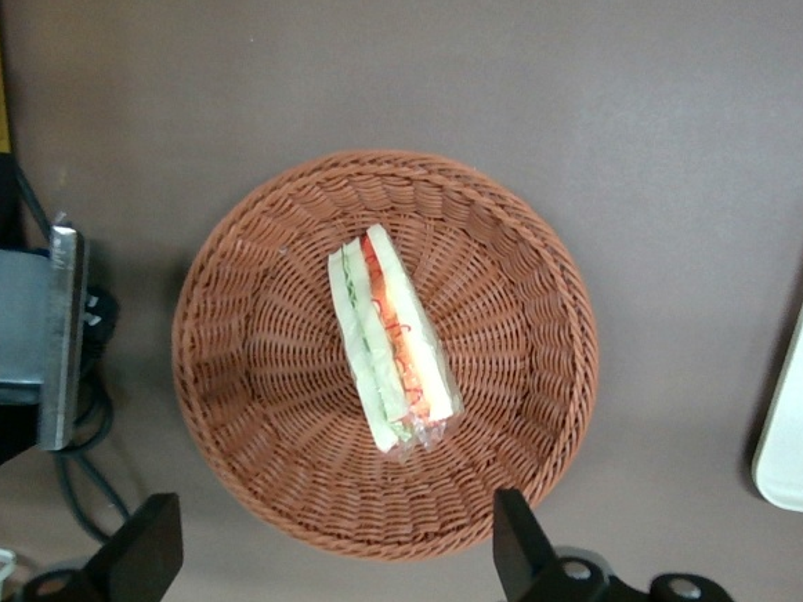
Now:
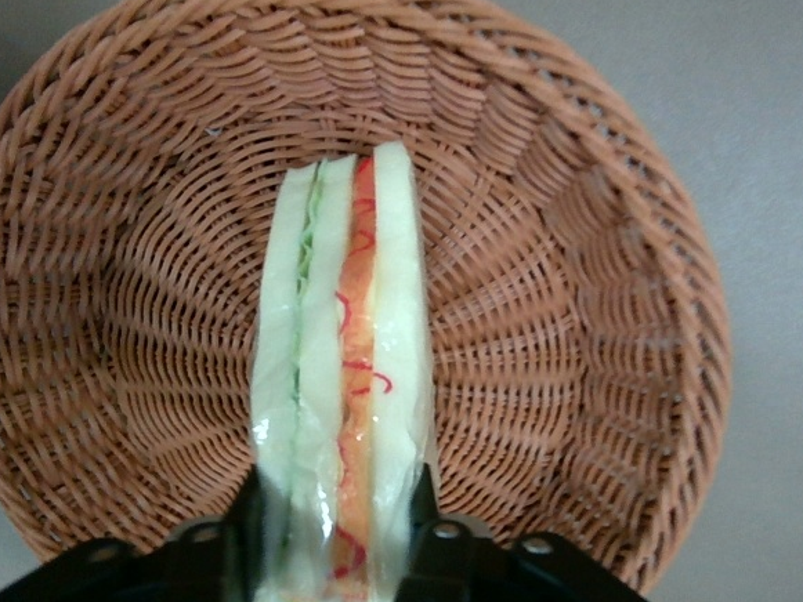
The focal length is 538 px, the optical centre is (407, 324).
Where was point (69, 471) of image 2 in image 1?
[259, 465]
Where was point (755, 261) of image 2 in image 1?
[588, 214]
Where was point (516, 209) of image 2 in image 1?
[451, 233]
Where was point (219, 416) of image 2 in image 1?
[331, 405]
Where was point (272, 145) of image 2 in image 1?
[316, 246]
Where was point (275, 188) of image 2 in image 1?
[324, 267]
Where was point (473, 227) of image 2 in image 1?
[432, 250]
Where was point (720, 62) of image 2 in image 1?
[525, 125]
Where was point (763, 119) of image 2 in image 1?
[559, 144]
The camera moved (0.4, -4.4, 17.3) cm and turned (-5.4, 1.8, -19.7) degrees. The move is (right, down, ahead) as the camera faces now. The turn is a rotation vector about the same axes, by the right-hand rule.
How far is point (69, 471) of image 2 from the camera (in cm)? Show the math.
In image 1: (259, 465)
Lens distortion: small
With the camera's turn undone = (259, 465) rotated by (5.4, -1.8, 19.7) degrees = (213, 354)
Disparity in x = 213 - 69 = 144 px
Pixels from centre = 213 - 407 = -194 px
Depth = (focal length × move right - pixels from centre × move ahead) / disparity = (538 × 0.4 - (-194) × 17.3) / 144 = (215.2 - (-3356.2)) / 144 = 3571.4 / 144 = 24.8 cm
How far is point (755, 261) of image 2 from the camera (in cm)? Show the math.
In image 1: (588, 214)
Lens distortion: small
With the camera's turn undone = (588, 214) rotated by (5.4, -1.8, 19.7) degrees = (608, 228)
Disparity in x = 608 - 755 = -147 px
Pixels from centre = 608 - 407 = 201 px
Depth = (focal length × move right - pixels from centre × move ahead) / disparity = (538 × 0.4 - 201 × 17.3) / (-147) = (215.2 - 3477.3) / (-147) = -3262.1 / (-147) = 22.2 cm
